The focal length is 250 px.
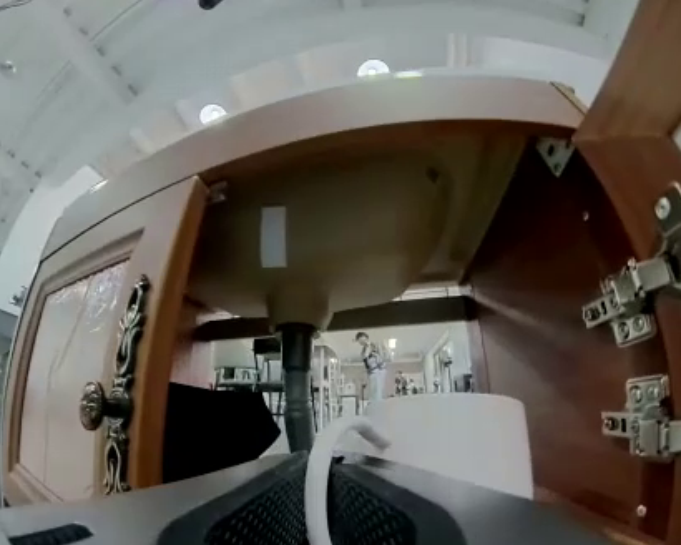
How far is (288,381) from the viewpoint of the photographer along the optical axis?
285 millimetres

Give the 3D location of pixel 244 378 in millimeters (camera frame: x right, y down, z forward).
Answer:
(-768, 829, 1793)

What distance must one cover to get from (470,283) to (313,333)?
0.335m

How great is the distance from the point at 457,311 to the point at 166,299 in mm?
519

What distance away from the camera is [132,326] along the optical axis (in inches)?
4.48

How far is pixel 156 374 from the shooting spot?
0.356ft

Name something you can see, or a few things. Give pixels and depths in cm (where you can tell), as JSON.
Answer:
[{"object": "white container", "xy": [469, 441]}, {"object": "dark drain pipe", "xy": [296, 374], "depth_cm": 28.8}]

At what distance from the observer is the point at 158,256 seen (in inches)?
5.52

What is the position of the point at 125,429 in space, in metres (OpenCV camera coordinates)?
(-0.112, 0.076, 0.086)

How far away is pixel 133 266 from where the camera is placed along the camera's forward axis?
143 millimetres

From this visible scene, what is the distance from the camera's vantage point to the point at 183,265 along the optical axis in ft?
0.482

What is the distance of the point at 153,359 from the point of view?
0.110m

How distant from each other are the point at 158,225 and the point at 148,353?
0.312ft

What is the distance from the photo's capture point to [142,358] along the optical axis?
107 millimetres
